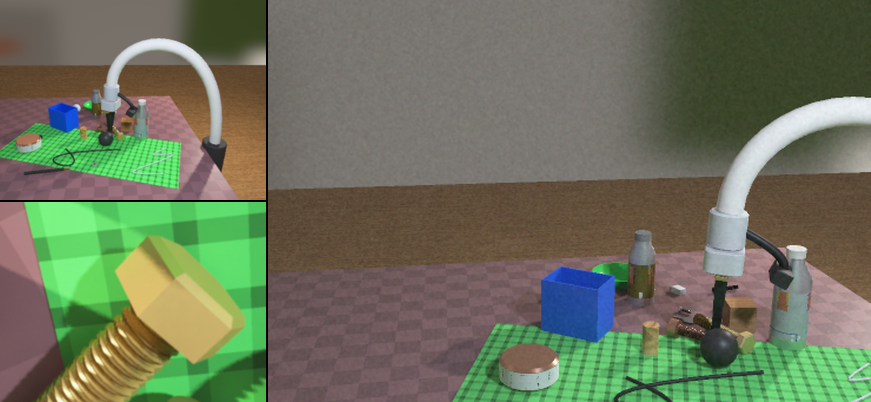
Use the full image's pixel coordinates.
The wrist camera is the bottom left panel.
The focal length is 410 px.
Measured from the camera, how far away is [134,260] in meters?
0.10

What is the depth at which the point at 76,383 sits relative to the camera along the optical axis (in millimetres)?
114

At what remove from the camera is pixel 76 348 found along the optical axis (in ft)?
0.44

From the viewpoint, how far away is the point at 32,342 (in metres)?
0.14

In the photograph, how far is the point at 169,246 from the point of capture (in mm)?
104

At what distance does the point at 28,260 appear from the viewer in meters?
0.13

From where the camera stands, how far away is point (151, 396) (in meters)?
0.14

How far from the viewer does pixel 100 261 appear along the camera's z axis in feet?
0.41
